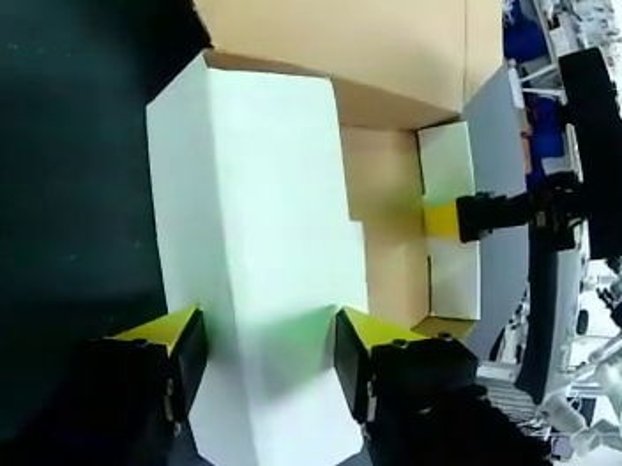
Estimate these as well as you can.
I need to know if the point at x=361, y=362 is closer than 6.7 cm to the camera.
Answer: No
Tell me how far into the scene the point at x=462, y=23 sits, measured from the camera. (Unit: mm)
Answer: Roughly 183 mm.
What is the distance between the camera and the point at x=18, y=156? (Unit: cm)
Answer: Maybe 8.3 cm.
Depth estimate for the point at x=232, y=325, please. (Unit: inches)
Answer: Estimated at 3.9 in.
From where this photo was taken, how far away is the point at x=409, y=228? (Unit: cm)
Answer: 23.5 cm or so.
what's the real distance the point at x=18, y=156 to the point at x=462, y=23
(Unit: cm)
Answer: Roughly 22.8 cm in a straight line.
